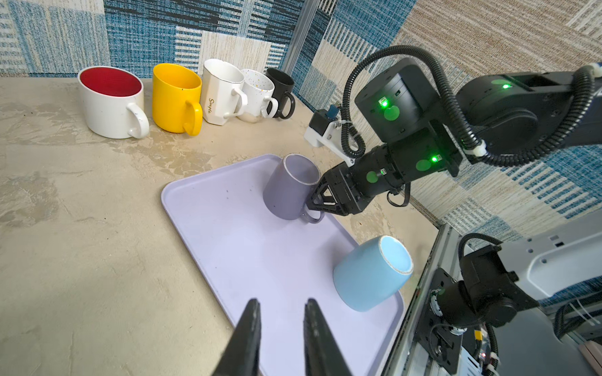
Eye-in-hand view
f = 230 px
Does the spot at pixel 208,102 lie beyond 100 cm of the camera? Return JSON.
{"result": false}
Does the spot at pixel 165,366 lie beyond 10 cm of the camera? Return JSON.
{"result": true}
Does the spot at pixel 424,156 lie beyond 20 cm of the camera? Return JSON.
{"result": true}
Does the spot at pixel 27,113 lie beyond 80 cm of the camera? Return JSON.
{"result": false}
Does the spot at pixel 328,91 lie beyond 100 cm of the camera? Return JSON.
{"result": false}
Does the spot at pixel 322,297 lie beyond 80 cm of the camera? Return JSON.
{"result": false}
